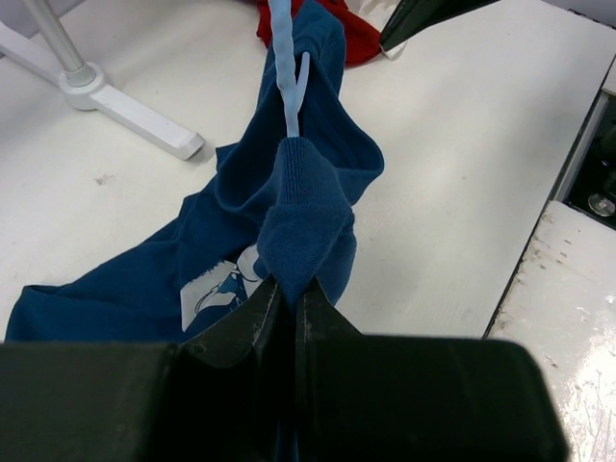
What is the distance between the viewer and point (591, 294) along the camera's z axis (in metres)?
0.385

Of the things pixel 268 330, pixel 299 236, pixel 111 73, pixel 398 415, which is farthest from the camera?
pixel 111 73

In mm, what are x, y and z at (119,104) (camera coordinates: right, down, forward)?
(-225, -162, 455)

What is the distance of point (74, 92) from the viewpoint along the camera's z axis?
45.2 cm

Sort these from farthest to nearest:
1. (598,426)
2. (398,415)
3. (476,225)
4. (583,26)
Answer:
(583,26) > (476,225) > (598,426) > (398,415)

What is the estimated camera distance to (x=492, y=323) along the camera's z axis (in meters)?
0.378

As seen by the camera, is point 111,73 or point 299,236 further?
point 111,73

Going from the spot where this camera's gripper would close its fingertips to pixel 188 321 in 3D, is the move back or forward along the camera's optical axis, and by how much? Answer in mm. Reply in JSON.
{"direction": "forward", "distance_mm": 190}

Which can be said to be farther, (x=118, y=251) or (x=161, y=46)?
(x=161, y=46)

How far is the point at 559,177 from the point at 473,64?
0.646ft

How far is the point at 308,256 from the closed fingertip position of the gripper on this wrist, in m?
0.028

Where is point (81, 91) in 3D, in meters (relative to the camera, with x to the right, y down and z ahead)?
(-0.271, -0.176, 0.452)

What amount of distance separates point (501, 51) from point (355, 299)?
0.429 m

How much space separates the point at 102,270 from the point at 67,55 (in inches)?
10.24

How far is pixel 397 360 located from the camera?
3.3 cm

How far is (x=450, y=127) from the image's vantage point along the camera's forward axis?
0.473 m

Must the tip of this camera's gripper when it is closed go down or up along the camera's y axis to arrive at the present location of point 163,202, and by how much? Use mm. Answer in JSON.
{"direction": "up", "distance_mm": 56}

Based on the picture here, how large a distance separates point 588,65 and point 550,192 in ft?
0.770

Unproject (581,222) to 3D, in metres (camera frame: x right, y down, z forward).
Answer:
(0.313, -0.016, 0.419)

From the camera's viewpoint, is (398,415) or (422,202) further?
(422,202)

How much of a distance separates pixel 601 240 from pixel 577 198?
5.3cm

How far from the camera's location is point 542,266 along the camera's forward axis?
39.7 centimetres

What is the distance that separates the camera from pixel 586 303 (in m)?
0.381

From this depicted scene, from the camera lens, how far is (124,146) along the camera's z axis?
17.82 inches

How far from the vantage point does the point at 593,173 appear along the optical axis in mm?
443

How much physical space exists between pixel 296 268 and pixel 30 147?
0.480 m

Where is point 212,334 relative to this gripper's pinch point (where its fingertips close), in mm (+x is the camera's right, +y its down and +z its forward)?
(-15, 5, -65)
